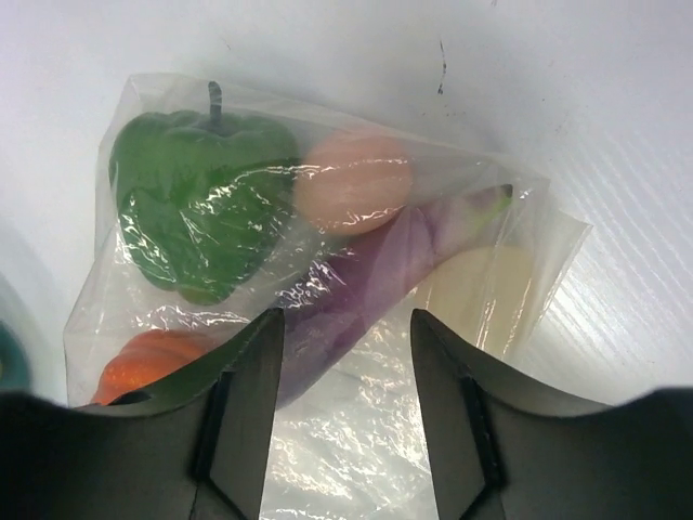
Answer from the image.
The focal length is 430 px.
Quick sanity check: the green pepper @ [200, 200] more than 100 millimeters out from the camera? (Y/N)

Y.

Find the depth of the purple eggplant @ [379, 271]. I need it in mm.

185 millimeters.

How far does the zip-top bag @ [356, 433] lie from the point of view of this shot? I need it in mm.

238 millimeters.

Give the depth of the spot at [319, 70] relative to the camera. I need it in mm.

213 millimeters.

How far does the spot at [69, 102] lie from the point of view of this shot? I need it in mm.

261 millimeters.

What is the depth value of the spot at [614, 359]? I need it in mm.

195 millimeters.

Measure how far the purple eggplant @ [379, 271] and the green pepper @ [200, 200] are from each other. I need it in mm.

81 millimeters.

